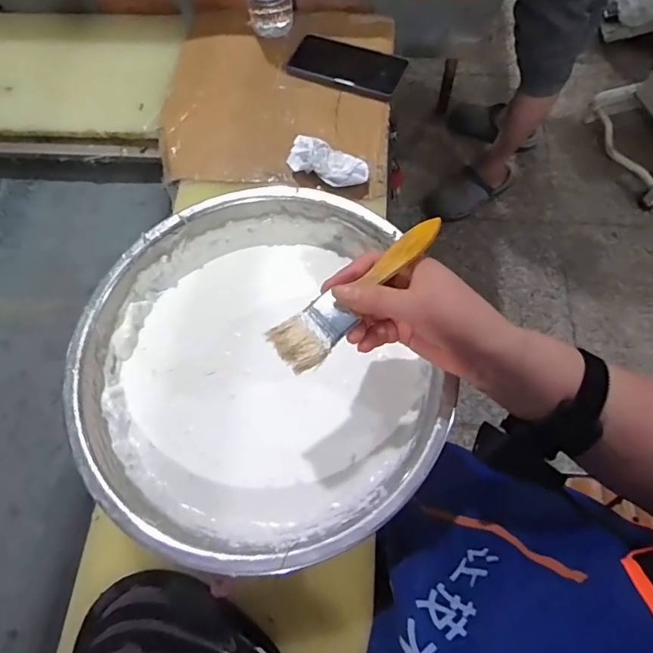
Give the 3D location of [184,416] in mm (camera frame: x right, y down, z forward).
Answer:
(-132, 82, 457)

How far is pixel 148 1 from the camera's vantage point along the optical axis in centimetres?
73.1

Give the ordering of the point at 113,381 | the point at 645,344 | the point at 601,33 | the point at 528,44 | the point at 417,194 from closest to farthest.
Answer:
the point at 113,381 → the point at 528,44 → the point at 645,344 → the point at 417,194 → the point at 601,33

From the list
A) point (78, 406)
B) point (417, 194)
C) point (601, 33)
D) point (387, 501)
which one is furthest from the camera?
point (601, 33)

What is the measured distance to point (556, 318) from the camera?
4.299ft

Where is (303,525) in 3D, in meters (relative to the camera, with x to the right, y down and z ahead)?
(-0.019, 0.164, 0.414)

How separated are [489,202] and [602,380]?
4.105 ft

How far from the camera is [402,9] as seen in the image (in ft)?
2.28

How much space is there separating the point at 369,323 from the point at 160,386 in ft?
0.72

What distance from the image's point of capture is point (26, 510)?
54.4cm

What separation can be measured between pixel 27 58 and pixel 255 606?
2.650 feet

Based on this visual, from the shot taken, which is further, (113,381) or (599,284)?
(599,284)

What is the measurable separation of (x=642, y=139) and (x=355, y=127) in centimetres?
135.4

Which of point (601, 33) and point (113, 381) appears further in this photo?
point (601, 33)

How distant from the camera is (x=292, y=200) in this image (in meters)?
0.49

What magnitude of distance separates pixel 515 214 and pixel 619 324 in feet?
1.40

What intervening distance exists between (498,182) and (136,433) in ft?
4.42

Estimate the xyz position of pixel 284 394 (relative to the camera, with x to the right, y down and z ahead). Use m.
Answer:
(-0.040, 0.064, 0.467)

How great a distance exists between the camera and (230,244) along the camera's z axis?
523mm

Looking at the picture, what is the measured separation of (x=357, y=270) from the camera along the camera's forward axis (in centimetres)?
37.1

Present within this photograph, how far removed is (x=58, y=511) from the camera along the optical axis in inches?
21.71

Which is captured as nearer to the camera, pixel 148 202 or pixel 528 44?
pixel 148 202

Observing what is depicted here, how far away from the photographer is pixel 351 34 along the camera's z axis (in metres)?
0.70
